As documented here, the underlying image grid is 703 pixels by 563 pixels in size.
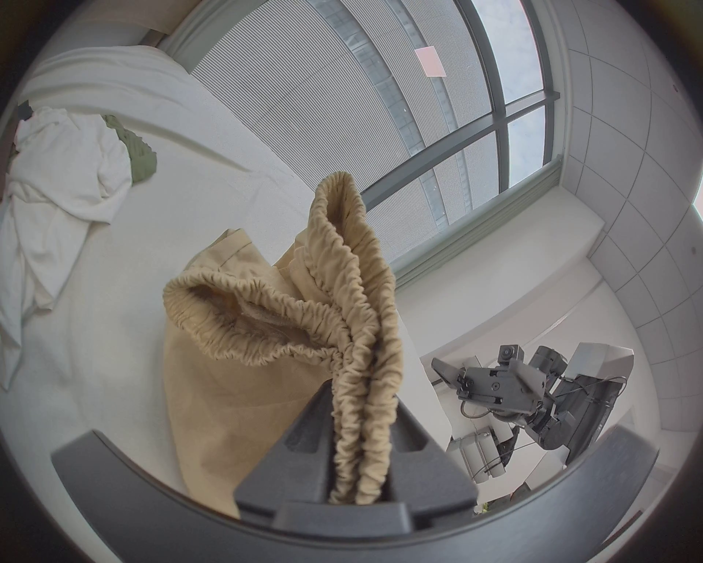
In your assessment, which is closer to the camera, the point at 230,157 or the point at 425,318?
the point at 230,157

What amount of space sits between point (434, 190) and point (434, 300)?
1.082m

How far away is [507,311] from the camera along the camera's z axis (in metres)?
1.606

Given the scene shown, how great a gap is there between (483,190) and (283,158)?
5.797 ft

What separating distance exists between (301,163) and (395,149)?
2.174 feet

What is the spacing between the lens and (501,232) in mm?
1715

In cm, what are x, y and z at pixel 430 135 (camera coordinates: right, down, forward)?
(58.6, -108.2, 111.6)

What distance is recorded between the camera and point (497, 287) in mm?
1599

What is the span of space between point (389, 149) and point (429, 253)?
0.991 m

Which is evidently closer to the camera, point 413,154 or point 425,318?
point 413,154

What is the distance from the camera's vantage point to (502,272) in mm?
1610

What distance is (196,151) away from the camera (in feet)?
0.978

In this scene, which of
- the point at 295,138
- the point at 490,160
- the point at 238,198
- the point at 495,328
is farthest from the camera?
the point at 495,328

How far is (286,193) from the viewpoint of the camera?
64.5 centimetres

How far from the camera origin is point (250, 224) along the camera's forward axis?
0.366m

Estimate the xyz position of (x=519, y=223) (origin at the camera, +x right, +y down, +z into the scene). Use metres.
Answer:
(1.878, -0.660, 1.630)

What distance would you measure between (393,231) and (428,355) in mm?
1276

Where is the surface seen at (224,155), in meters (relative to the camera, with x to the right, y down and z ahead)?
(-0.334, -0.335, 0.386)

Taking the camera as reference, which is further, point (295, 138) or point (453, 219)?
point (453, 219)

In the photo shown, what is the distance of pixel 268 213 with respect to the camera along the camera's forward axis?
45.3 centimetres

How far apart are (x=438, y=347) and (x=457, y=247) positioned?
1032 mm

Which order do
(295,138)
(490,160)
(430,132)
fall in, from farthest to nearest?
(490,160) > (430,132) > (295,138)

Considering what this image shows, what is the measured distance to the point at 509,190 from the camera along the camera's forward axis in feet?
4.733
